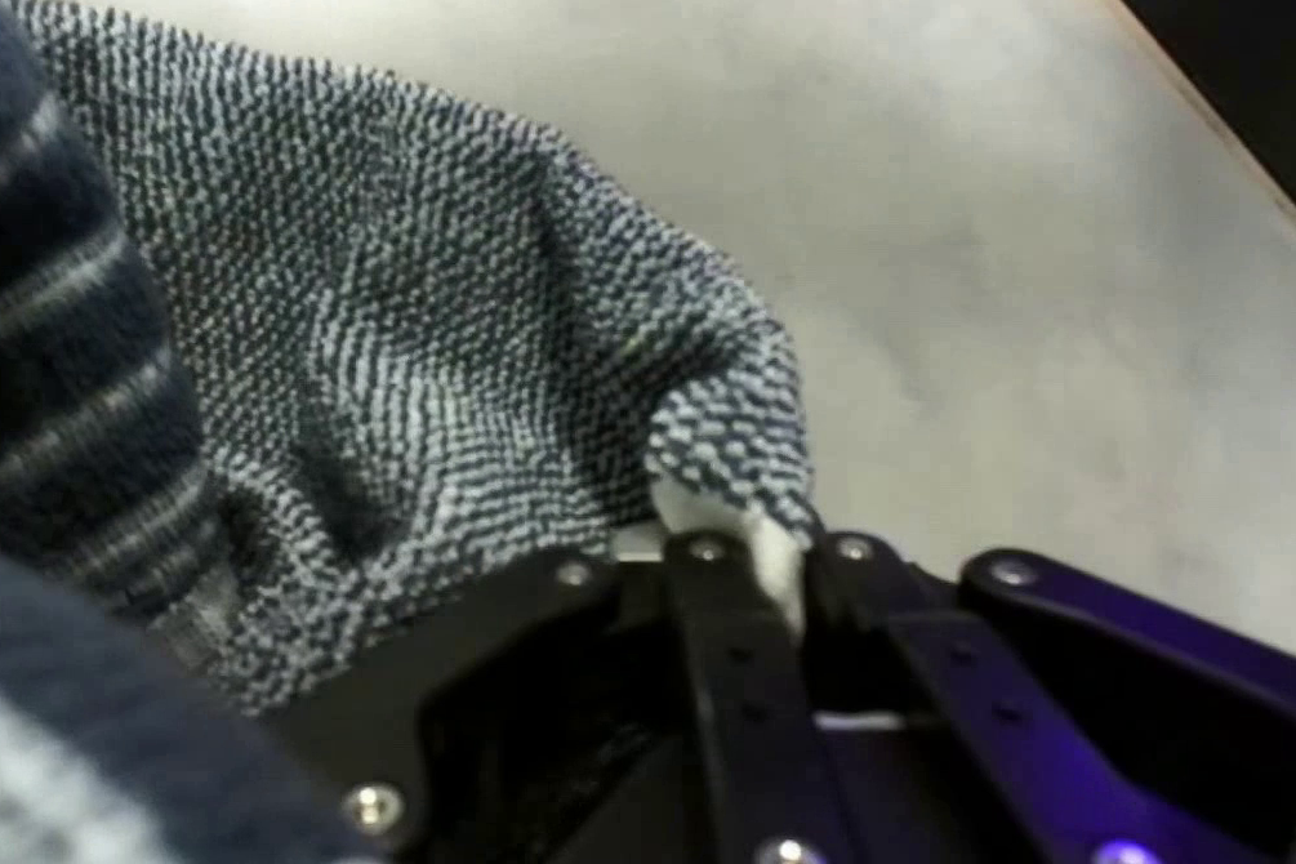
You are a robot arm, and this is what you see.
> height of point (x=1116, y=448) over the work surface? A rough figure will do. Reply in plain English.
It's 0 mm up.
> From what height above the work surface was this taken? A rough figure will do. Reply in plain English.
It's 209 mm up.
